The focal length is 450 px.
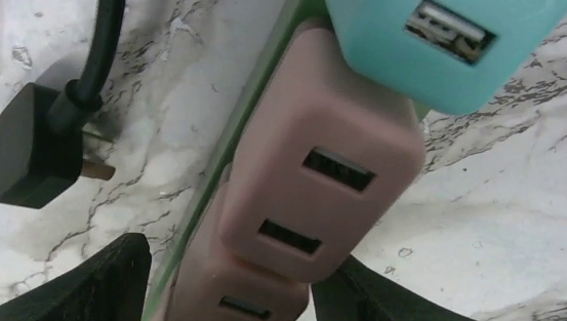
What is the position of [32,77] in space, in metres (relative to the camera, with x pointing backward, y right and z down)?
(-0.152, -0.089, -0.030)

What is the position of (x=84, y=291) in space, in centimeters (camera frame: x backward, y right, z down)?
(-8.9, -4.2, 2.8)

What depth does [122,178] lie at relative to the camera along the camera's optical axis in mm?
175

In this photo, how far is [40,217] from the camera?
0.19m

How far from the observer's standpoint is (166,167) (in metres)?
0.17

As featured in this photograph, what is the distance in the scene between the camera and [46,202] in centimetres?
14.5

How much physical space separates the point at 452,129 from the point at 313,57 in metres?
0.10

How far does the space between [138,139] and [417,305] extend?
0.387 feet

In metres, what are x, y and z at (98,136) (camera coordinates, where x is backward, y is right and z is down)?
(-0.163, -0.070, -0.009)

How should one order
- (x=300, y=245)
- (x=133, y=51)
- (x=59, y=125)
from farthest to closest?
(x=133, y=51)
(x=59, y=125)
(x=300, y=245)

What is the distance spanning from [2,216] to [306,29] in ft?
0.57

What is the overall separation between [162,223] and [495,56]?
0.15 metres

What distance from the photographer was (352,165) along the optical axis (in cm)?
7.7

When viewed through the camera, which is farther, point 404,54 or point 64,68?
point 64,68

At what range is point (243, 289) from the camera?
9.6 cm

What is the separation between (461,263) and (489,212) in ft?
0.09

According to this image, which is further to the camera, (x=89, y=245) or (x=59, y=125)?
(x=89, y=245)

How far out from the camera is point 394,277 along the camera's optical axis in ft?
0.66

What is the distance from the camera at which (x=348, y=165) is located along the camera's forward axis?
7.7 cm

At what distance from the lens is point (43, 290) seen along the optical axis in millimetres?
91

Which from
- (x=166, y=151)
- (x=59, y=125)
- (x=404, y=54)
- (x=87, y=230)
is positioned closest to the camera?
(x=404, y=54)

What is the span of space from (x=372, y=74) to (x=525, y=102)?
0.11 meters

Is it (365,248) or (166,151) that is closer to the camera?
(166,151)
